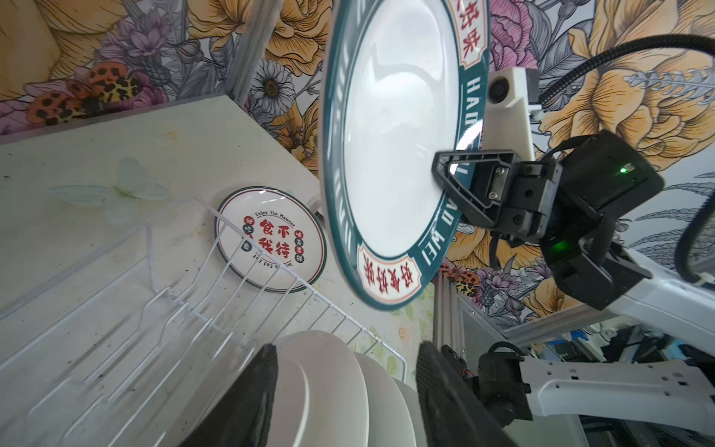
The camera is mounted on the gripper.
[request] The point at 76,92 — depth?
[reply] 35.9 cm.
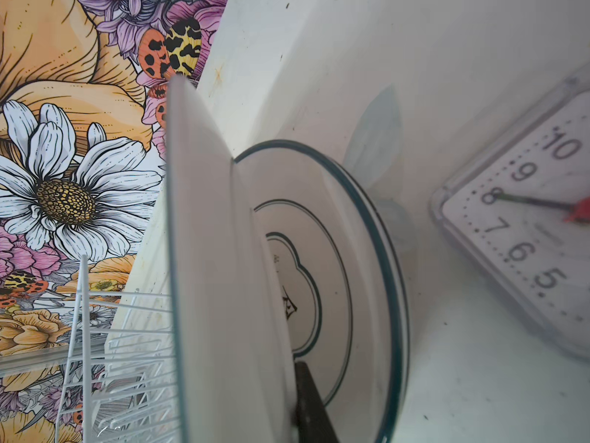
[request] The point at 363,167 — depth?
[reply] 15.2 cm.
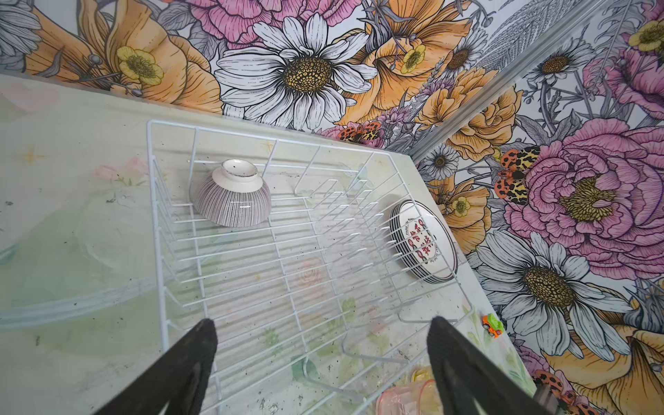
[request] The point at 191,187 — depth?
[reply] 36.8 cm.
